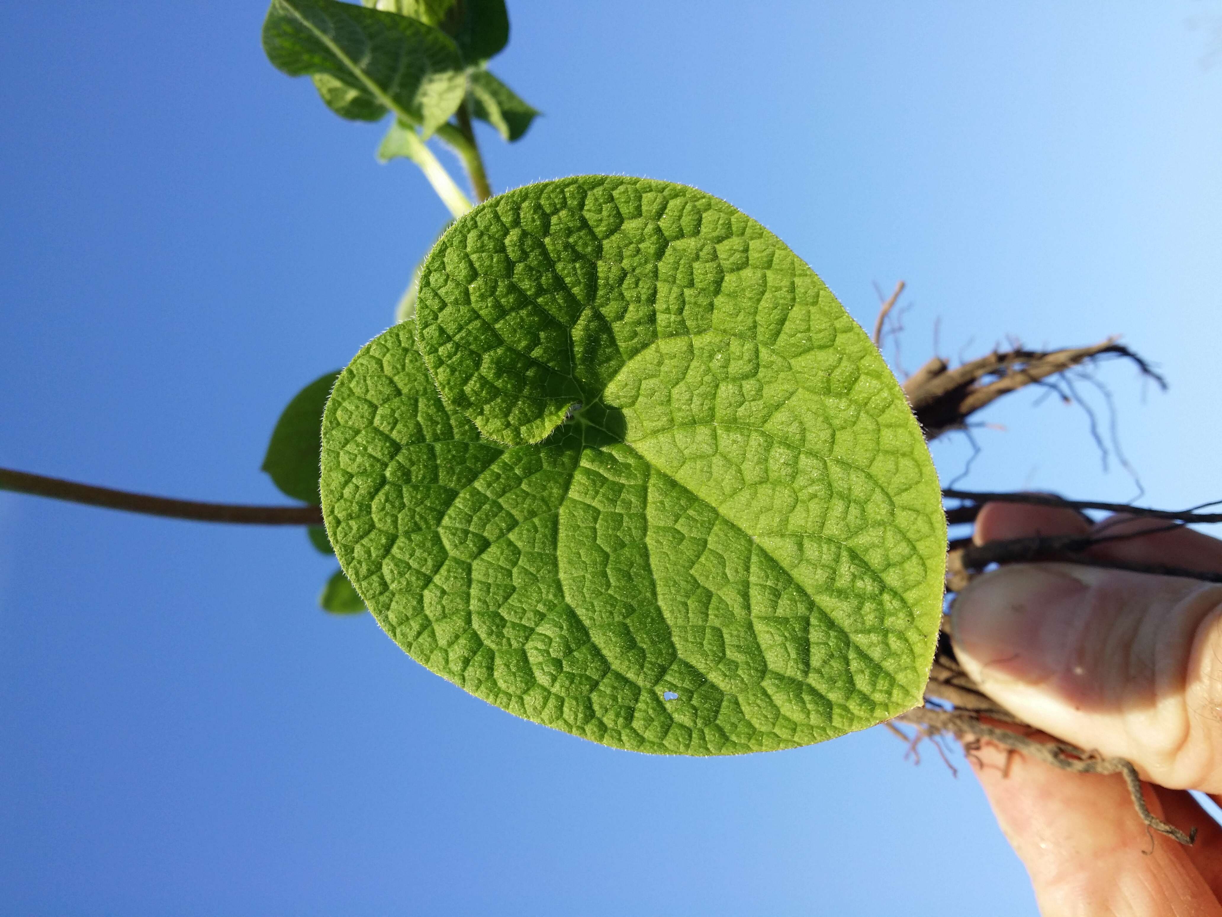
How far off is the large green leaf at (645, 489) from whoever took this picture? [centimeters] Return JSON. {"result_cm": 11}
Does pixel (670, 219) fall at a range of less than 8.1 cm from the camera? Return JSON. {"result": false}
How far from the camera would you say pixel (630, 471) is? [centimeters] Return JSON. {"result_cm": 11}
